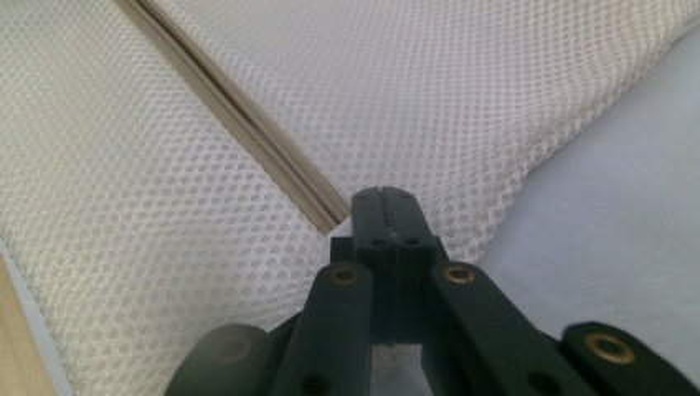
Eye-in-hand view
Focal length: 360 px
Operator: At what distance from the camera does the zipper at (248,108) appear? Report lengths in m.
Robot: 0.123 m
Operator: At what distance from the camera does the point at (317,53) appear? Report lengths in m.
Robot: 0.157 m
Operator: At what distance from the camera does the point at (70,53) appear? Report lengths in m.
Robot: 0.145 m
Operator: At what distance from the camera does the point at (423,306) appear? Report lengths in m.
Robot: 0.072 m
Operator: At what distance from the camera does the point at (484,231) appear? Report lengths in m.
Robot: 0.090 m
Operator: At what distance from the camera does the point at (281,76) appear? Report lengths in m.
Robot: 0.143 m
